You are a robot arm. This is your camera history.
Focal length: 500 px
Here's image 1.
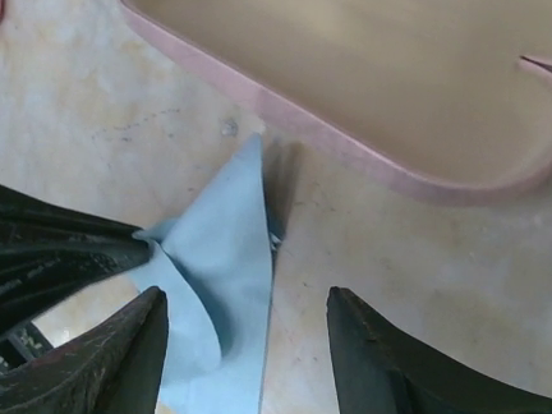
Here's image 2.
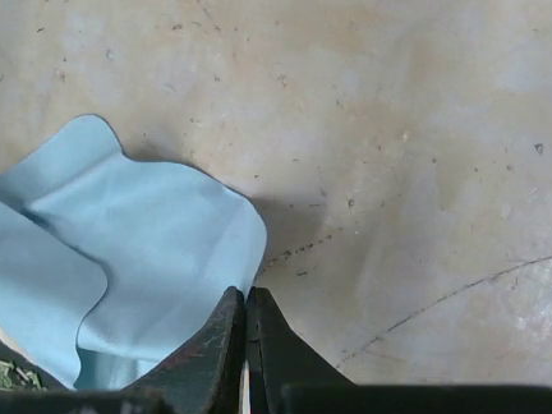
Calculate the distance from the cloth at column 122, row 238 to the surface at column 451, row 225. 4 inches
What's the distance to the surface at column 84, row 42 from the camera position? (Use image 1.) 11 inches
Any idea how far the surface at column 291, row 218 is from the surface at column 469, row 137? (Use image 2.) 2 inches
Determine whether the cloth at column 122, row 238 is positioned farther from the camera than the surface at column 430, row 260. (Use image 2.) yes
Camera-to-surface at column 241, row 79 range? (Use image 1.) 6 inches
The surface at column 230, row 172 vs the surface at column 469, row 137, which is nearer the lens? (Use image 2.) the surface at column 469, row 137
